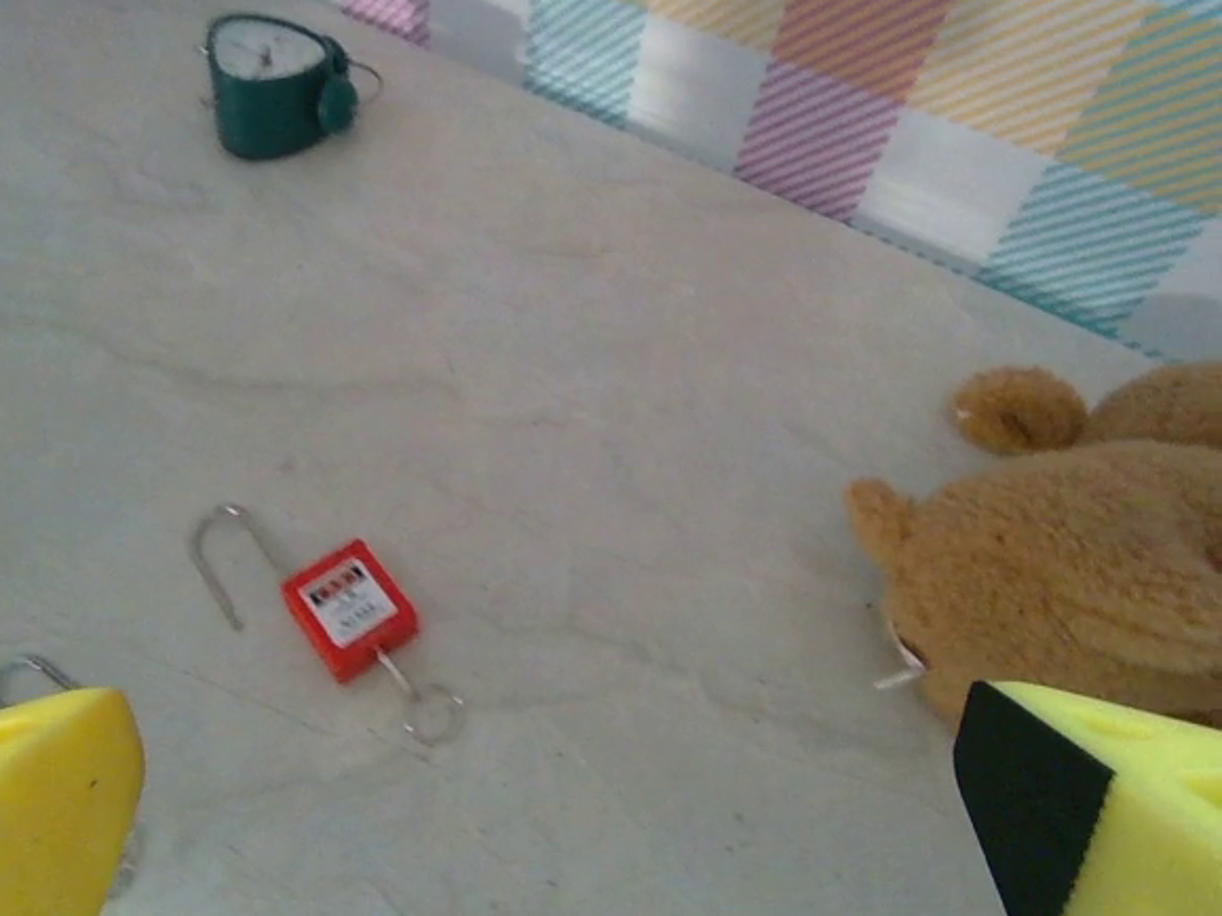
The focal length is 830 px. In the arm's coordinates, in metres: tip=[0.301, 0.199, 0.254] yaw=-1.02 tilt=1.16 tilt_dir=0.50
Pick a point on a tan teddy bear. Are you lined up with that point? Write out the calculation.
Tan teddy bear: pixel (1060, 568)
Where the gripper would land if it went straight down: below the image
Error right in the image ≈ 0.185 m
Error up in the image ≈ 0.104 m
Image right, in the arm's axes = (cos(yaw), sin(yaw)) = (cos(-1.02), sin(-1.02)) = (0.523, -0.852)
Image up, in the arm's axes = (-sin(yaw), cos(yaw)) = (0.852, 0.523)
Move = error right * image right + error up * image up = 0.185 * (0.523, -0.852) + 0.104 * (0.852, 0.523) = (0.185, -0.103) m
New position = tip + move = (0.301, 0.199) + (0.185, -0.103) = (0.486, 0.096) m
Length of the move = sqrt(0.185^2 + (-0.103)^2) = 0.212 m
Lined up (within 0.02 m)? 0.212 >= 0.02, so no
